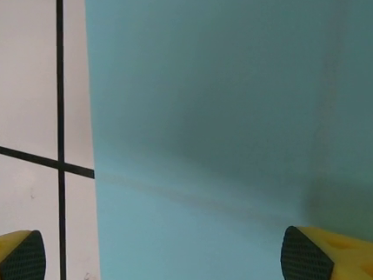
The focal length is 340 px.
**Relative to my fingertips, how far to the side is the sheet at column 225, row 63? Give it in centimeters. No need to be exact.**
2 cm to the right

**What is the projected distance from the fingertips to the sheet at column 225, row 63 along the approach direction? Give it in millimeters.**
About 36 mm

